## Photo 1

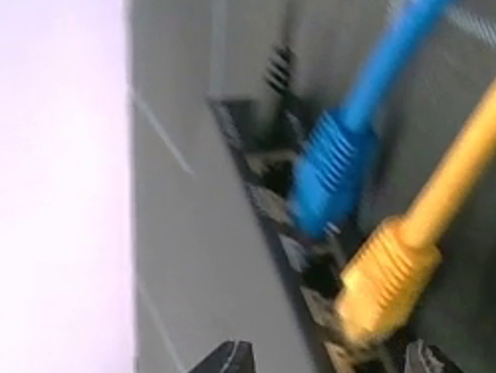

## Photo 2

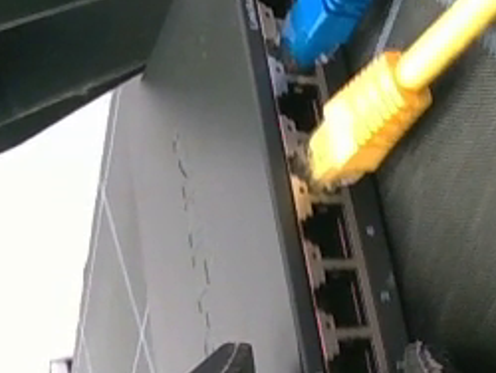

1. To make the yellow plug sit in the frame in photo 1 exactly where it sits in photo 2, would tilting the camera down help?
yes
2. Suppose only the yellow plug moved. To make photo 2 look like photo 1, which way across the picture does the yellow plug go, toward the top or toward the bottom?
toward the bottom
